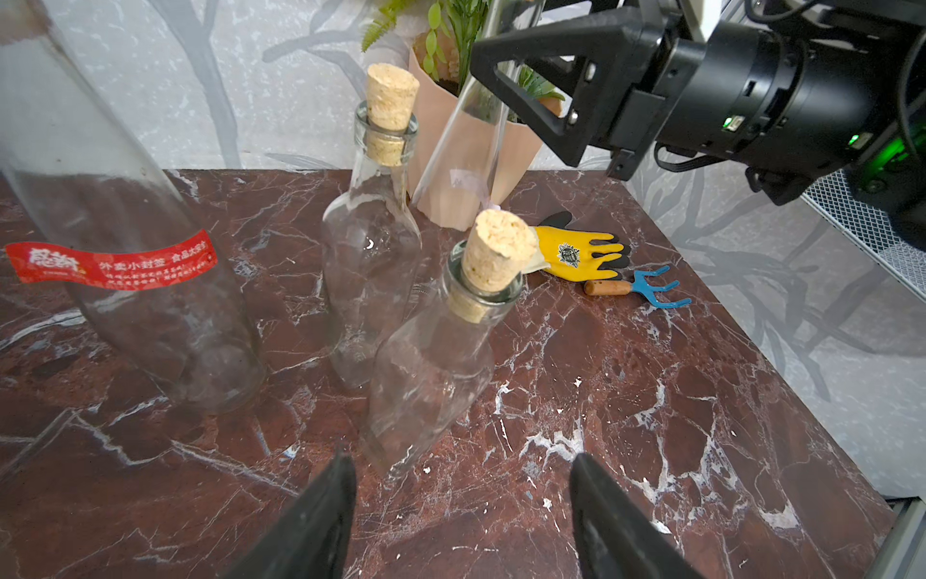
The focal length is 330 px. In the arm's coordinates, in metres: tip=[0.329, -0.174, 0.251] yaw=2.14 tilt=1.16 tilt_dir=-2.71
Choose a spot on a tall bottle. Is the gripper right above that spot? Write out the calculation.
Tall bottle: at (371, 236)
Spot straight below the gripper: (376, 533)
Error right in the picture: about -0.043 m
Error up in the picture: about 0.119 m
Picture right, in the arm's axes = (cos(yaw), sin(yaw)) = (cos(2.14), sin(2.14)) = (-0.539, 0.842)
Picture up, in the arm's axes = (-sin(yaw), cos(yaw)) = (-0.842, -0.539)
Move = error right * picture right + error up * picture up = -0.043 * (-0.539, 0.842) + 0.119 * (-0.842, -0.539) = (-0.077, -0.100) m
New position = tip + move = (0.329, -0.174) + (-0.077, -0.100) = (0.252, -0.274) m
Length of the move = sqrt((-0.077)^2 + (-0.100)^2) = 0.126 m
Lined up (within 0.02 m)? 0.126 >= 0.02, so no
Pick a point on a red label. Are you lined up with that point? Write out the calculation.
Red label: at (194, 252)
Spot straight below the gripper: (376, 533)
Error right in the picture: about -0.130 m
Error up in the picture: about 0.101 m
Picture right, in the arm's axes = (cos(yaw), sin(yaw)) = (cos(2.14), sin(2.14)) = (-0.539, 0.842)
Picture up, in the arm's axes = (-sin(yaw), cos(yaw)) = (-0.842, -0.539)
Move = error right * picture right + error up * picture up = -0.130 * (-0.539, 0.842) + 0.101 * (-0.842, -0.539) = (-0.015, -0.164) m
New position = tip + move = (0.329, -0.174) + (-0.015, -0.164) = (0.314, -0.338) m
Length of the move = sqrt((-0.015)^2 + (-0.164)^2) = 0.165 m
Lined up (within 0.02 m)? 0.165 >= 0.02, so no
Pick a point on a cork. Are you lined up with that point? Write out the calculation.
Cork: at (393, 85)
Spot straight below the gripper: (376, 533)
Error right in the picture: about -0.042 m, after correcting for the viewing angle (in raw pixels, the point is right of the landing spot)
Error up in the picture: about 0.127 m
Picture right, in the arm's axes = (cos(yaw), sin(yaw)) = (cos(2.14), sin(2.14)) = (-0.539, 0.842)
Picture up, in the arm's axes = (-sin(yaw), cos(yaw)) = (-0.842, -0.539)
Move = error right * picture right + error up * picture up = -0.042 * (-0.539, 0.842) + 0.127 * (-0.842, -0.539) = (-0.084, -0.104) m
New position = tip + move = (0.329, -0.174) + (-0.084, -0.104) = (0.245, -0.278) m
Length of the move = sqrt((-0.084)^2 + (-0.104)^2) = 0.134 m
Lined up (within 0.02 m)? 0.134 >= 0.02, so no
